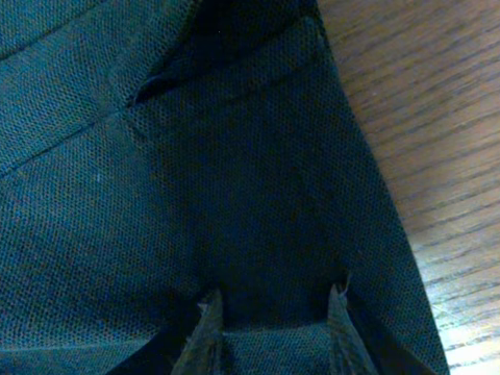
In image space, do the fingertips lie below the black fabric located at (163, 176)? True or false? True
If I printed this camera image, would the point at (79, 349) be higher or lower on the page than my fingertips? Lower
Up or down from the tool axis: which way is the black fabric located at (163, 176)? Up
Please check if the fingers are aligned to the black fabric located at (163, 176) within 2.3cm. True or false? False
